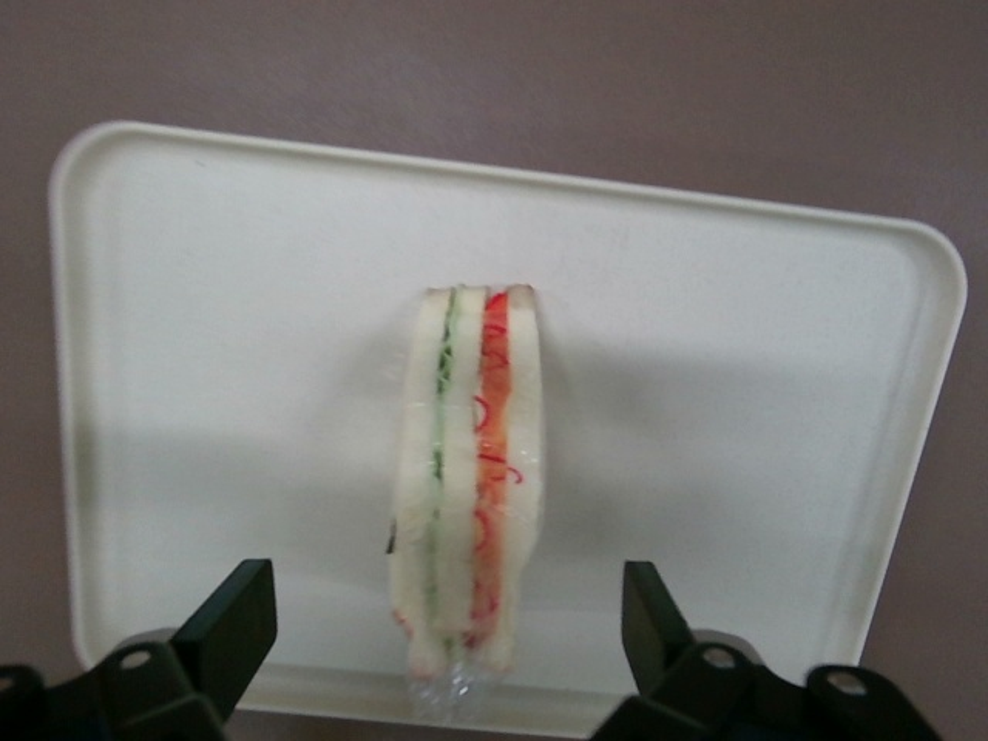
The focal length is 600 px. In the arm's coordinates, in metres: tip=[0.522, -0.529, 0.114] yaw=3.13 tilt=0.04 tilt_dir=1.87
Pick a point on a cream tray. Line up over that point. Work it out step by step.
Cream tray: pixel (232, 309)
Where the gripper would land: (460, 509)
Offset right in the image: about -0.099 m
Offset up in the image: about 0.063 m
Image right, in the arm's axes = (cos(yaw), sin(yaw)) = (cos(3.13), sin(3.13)) = (-1.000, 0.012)
Image up, in the arm's axes = (-sin(yaw), cos(yaw)) = (-0.012, -1.000)
Move = offset right * image right + offset up * image up = -0.099 * (-1.000, 0.012) + 0.063 * (-0.012, -1.000) = (0.098, -0.064) m
Target = tip + move = (0.522, -0.529) + (0.098, -0.064) = (0.620, -0.593) m
Length of the move = sqrt(0.098^2 + (-0.064)^2) = 0.117 m
Lined up to begin with (within 0.02 m)? 0.117 >= 0.02, so no
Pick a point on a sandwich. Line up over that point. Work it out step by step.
Sandwich: pixel (466, 465)
Where the gripper would land: (460, 509)
Offset right in the image: about 0.003 m
Offset up in the image: about 0.015 m
Image right, in the arm's axes = (cos(yaw), sin(yaw)) = (cos(3.13), sin(3.13)) = (-1.000, 0.012)
Image up, in the arm's axes = (-sin(yaw), cos(yaw)) = (-0.012, -1.000)
Move = offset right * image right + offset up * image up = 0.003 * (-1.000, 0.012) + 0.015 * (-0.012, -1.000) = (-0.003, -0.015) m
Target = tip + move = (0.522, -0.529) + (-0.003, -0.015) = (0.519, -0.544) m
Length of the move = sqrt((-0.003)^2 + (-0.015)^2) = 0.015 m
Lined up to begin with (within 0.02 m)? 0.015 < 0.02, so yes
